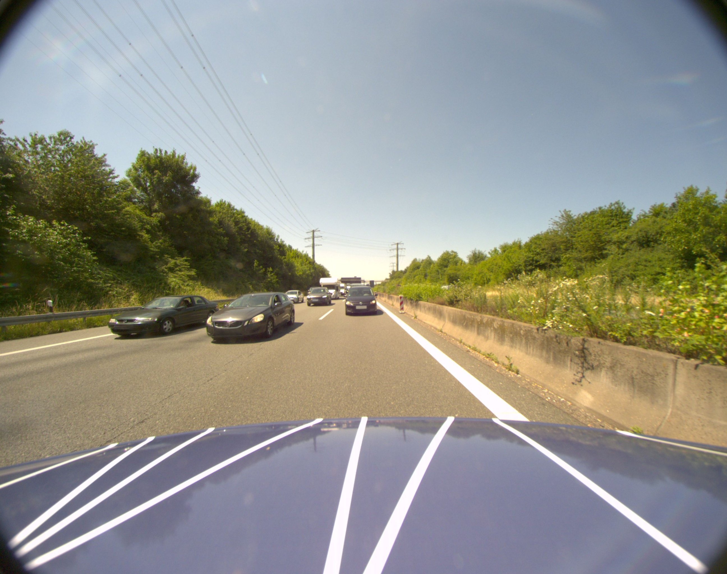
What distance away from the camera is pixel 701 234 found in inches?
734

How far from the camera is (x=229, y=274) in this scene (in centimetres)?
3705

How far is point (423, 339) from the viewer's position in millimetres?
7897

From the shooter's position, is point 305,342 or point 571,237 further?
point 571,237

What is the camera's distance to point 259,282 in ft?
149

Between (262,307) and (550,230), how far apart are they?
41818 mm

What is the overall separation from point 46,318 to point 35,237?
621cm

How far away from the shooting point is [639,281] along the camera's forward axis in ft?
74.8

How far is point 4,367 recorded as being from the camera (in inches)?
238

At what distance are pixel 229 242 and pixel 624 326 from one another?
154 ft

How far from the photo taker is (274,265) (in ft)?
178

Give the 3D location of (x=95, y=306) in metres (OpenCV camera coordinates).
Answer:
(-16.35, 1.00, 15.48)

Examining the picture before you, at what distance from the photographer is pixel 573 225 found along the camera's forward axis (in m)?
34.2

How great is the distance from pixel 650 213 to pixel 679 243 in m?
16.6

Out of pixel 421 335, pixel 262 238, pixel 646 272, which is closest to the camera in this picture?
pixel 421 335

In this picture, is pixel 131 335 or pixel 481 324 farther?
pixel 131 335

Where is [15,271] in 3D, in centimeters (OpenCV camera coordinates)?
(-1738, -90, 1268)

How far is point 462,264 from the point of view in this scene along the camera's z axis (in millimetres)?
72912

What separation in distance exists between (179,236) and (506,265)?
4858 centimetres

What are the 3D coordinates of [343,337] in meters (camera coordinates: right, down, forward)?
(-0.70, 1.59, 8.52)

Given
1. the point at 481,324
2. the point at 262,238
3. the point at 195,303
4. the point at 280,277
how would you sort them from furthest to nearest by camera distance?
the point at 280,277 > the point at 262,238 > the point at 195,303 > the point at 481,324

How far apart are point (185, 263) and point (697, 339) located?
3288 cm

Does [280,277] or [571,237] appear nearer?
[571,237]
